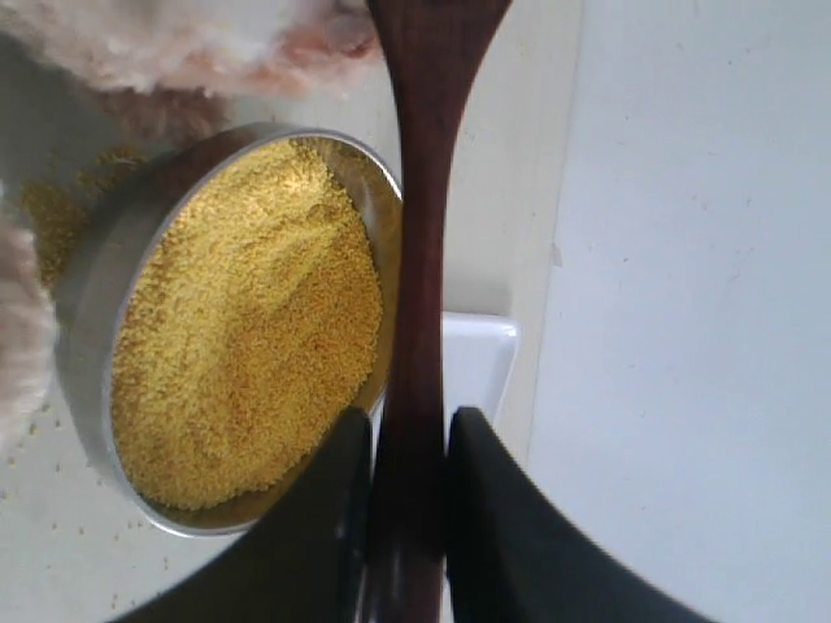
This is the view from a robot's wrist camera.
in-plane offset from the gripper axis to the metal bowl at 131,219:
left by 7.3 cm and up by 2.8 cm
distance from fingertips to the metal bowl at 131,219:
10.2 cm
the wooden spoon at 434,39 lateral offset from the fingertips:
right by 0.4 cm
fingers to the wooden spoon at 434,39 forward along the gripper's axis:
1.1 cm
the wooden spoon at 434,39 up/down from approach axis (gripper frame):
up by 7.3 cm
